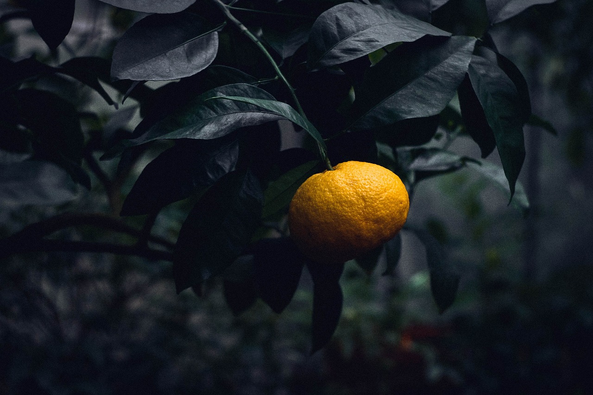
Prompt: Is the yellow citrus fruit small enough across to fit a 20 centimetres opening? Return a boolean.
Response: true

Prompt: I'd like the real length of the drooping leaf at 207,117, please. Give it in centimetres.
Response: 9.8

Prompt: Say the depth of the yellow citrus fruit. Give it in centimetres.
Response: 35.8

